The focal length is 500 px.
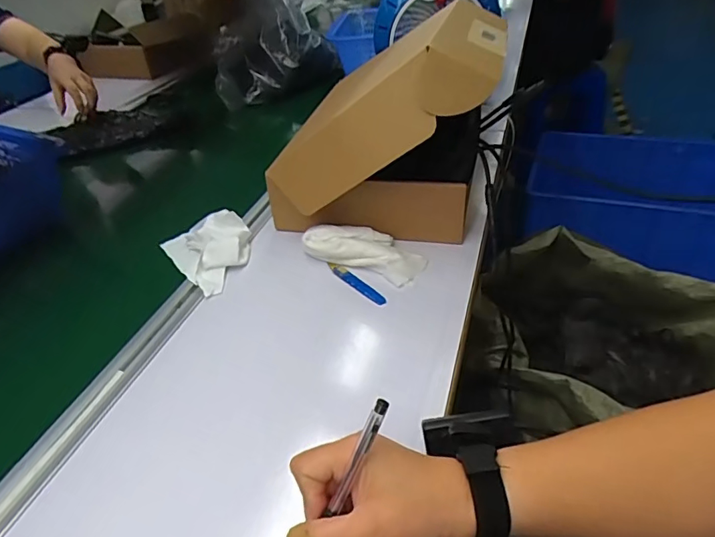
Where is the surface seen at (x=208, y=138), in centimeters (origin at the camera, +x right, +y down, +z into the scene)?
(-31.5, -27.5, 104.7)

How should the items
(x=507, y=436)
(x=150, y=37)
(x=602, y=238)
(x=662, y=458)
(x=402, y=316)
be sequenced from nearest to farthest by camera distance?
(x=662, y=458) → (x=507, y=436) → (x=402, y=316) → (x=150, y=37) → (x=602, y=238)

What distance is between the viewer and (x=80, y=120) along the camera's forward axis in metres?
1.064

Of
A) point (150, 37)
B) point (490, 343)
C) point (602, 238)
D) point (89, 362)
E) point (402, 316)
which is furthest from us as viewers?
point (602, 238)

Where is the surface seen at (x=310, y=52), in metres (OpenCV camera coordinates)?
(-0.105, -0.477, 1.097)

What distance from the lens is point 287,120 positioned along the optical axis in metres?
1.158

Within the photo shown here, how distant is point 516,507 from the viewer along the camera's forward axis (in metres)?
0.314

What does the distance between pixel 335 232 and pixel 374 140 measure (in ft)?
0.391

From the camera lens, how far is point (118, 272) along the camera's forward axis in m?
0.895

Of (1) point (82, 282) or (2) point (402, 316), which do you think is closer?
(2) point (402, 316)

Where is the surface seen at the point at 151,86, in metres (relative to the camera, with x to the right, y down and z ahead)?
(-0.547, -0.484, 1.316)

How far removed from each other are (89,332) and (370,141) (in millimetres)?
646

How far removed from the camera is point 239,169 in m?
1.102

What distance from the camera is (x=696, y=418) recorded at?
1.021 feet

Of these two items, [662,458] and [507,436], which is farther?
[507,436]

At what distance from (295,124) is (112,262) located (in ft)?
1.726

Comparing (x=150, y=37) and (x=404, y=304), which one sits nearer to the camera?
(x=404, y=304)

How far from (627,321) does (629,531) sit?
672 millimetres

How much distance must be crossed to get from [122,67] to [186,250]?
2.899 feet

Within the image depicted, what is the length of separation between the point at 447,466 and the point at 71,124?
1.088 meters

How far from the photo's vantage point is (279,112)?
44.65 inches

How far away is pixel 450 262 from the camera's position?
59.5 centimetres

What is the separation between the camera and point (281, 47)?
1059mm
